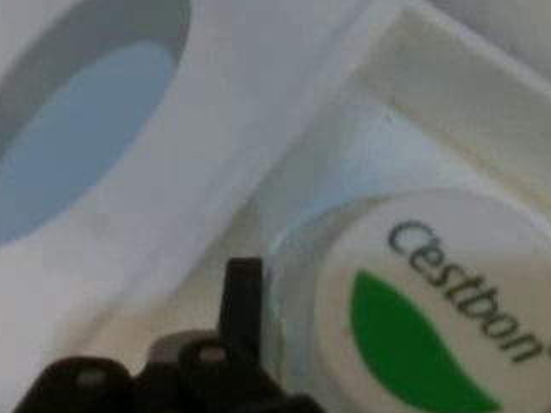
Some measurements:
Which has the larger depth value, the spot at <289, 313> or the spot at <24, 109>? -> It's the spot at <24, 109>.
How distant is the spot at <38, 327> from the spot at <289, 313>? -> Around 0.107 m.
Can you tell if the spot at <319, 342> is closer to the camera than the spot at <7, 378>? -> yes
